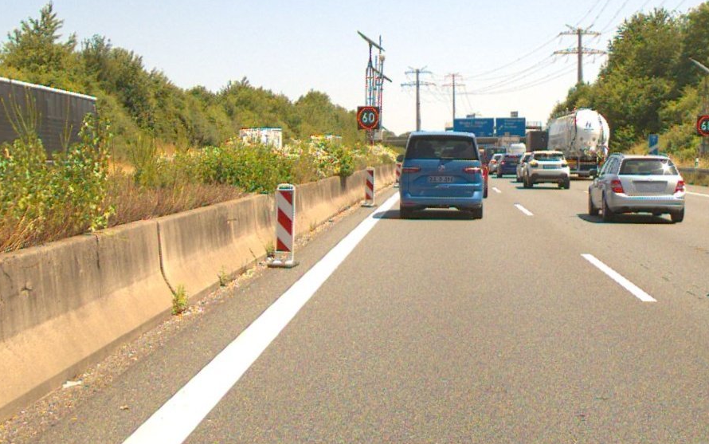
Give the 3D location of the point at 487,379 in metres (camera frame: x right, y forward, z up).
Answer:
(0.89, 8.62, -1.00)

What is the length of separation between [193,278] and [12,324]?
5.16 m

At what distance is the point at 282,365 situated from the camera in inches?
363

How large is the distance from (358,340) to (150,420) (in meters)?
3.15

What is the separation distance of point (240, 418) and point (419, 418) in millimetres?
1022

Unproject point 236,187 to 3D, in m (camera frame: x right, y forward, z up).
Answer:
(-1.68, 18.41, 0.47)

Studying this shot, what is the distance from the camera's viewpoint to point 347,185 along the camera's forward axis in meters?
35.4

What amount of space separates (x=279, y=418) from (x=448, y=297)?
589 cm

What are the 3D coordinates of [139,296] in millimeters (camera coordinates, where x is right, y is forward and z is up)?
(-1789, 10976, -583)

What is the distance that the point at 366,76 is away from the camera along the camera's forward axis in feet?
213

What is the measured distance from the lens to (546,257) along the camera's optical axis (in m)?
18.1

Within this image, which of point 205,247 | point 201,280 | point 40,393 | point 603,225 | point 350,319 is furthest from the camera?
point 603,225

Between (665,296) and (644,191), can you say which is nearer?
(665,296)

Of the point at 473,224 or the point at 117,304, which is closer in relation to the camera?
the point at 117,304

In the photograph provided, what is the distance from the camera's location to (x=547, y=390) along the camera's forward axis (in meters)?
8.21

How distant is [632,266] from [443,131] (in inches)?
475

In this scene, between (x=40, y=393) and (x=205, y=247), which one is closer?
(x=40, y=393)

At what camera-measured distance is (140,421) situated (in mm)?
7399

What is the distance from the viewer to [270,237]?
740 inches

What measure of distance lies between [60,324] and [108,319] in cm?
103

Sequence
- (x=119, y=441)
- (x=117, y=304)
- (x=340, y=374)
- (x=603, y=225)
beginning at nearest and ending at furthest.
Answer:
(x=119, y=441) < (x=340, y=374) < (x=117, y=304) < (x=603, y=225)

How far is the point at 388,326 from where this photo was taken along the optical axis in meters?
11.2

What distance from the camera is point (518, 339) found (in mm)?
10374
